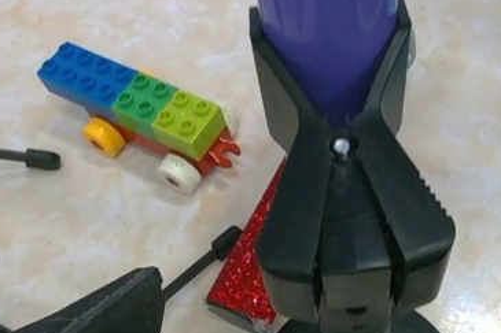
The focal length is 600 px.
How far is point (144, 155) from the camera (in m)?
0.41
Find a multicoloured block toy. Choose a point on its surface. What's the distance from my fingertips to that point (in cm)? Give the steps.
Where the fingertips would meet: pixel (328, 288), depth ≈ 14.9 cm
Multicoloured block toy: pixel (150, 114), depth ≈ 36.3 cm
Ahead = object depth − fingertip depth = 36.3 − 14.9 = 21.4 cm
Right of the fingertips ≈ -10.9 cm
Down from the fingertips ≈ -7.9 cm
Distance = √(ahead² + right² + down²) = √(21.4² + (-10.9)² + (-7.9)²) = 25.3 cm
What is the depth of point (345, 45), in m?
0.13
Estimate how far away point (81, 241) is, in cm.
37.8
